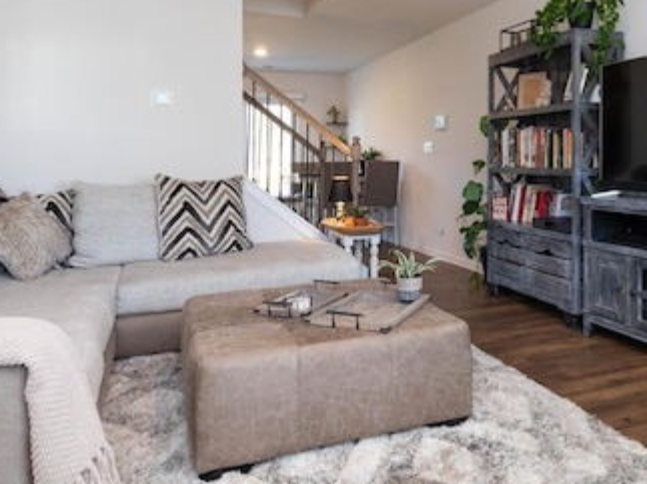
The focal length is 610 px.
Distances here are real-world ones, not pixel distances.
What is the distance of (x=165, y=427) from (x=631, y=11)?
3177mm

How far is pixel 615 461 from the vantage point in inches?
74.5

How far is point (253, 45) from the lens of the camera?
7.15 metres

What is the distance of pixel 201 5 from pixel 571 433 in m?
3.51

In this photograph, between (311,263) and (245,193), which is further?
(245,193)

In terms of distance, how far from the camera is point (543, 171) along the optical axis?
363cm

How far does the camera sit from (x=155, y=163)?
422 cm

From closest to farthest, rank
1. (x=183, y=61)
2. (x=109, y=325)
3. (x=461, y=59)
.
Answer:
1. (x=109, y=325)
2. (x=183, y=61)
3. (x=461, y=59)

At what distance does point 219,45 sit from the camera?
13.8ft

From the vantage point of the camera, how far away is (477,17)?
4.91 metres

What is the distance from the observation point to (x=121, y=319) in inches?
119

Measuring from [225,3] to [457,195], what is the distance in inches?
102

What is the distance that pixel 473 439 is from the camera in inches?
83.0

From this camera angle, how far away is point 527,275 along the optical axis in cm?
379

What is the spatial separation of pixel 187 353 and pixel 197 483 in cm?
41

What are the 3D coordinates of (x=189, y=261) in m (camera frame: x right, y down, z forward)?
(-0.70, 0.09, 3.46)

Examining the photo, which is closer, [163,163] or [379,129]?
[163,163]

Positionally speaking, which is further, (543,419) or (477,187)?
(477,187)

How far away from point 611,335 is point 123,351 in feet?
8.29

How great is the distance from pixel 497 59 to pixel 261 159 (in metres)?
2.51

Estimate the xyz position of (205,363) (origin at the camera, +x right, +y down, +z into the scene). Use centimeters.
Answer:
(-34, 36, 195)

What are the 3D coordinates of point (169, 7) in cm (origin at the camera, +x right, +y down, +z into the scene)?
(-100, -156, 412)

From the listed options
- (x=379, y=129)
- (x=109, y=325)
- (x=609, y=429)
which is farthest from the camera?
(x=379, y=129)
